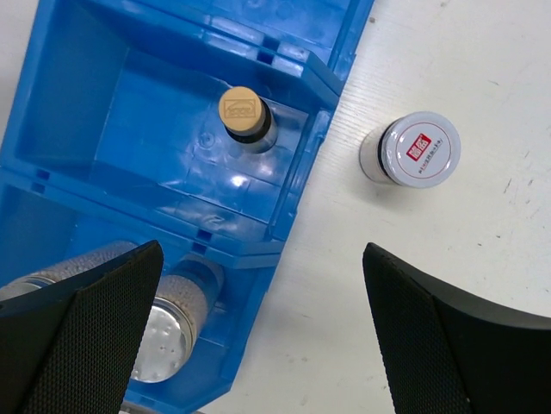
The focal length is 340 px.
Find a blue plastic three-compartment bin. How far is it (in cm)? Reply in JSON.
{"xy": [119, 151], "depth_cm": 36.3}
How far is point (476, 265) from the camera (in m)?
0.37
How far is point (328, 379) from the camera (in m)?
0.39
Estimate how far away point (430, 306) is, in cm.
8.4
